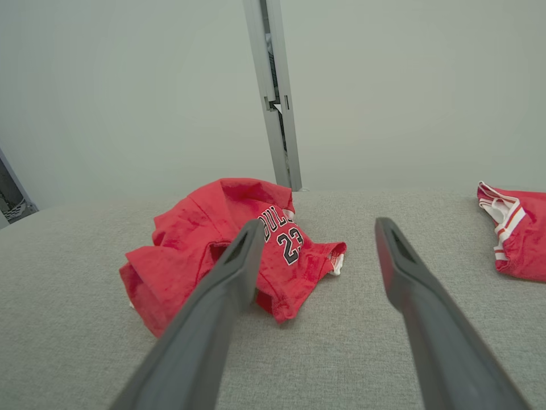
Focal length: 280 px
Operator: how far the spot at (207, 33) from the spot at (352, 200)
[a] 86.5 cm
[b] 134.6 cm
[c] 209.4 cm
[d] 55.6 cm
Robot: [d]
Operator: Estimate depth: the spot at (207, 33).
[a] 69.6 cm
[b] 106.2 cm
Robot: [a]
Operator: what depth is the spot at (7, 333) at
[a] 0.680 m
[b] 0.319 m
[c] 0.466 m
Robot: [b]
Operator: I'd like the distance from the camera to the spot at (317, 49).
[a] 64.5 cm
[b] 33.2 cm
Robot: [a]
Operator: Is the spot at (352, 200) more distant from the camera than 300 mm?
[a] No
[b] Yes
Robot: [b]
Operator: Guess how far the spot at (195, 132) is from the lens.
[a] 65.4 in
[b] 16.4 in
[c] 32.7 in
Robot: [c]
